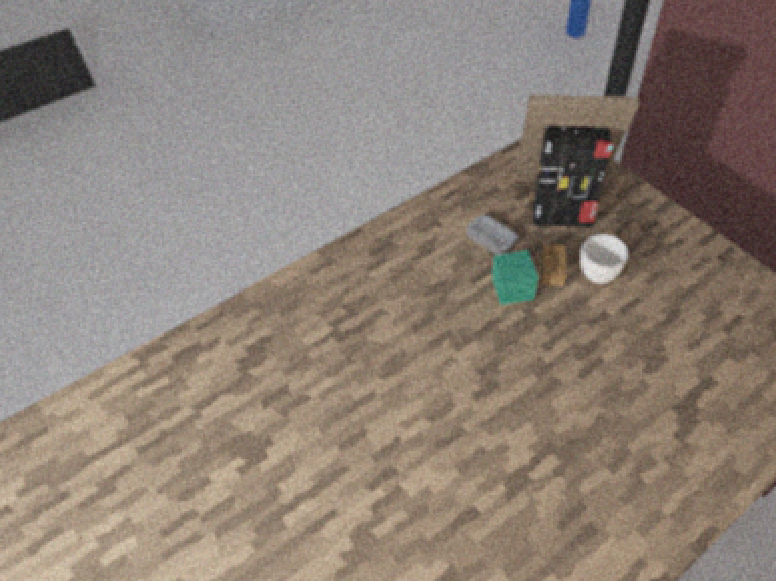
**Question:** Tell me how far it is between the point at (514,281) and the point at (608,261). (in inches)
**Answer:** about 6.8 inches

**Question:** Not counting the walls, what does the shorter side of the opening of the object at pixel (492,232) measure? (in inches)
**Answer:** about 1.2 inches

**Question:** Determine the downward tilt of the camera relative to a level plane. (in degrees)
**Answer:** about 52 degrees

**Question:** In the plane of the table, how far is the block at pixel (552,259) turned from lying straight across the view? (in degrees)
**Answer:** about 81 degrees

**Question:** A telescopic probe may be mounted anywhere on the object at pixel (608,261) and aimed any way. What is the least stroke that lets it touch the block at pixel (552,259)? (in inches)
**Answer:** about 0.9 inches

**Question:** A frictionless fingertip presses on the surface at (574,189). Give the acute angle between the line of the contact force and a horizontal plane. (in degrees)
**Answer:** about 0 degrees

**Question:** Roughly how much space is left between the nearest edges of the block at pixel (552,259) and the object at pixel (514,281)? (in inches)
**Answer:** about 0.7 inches

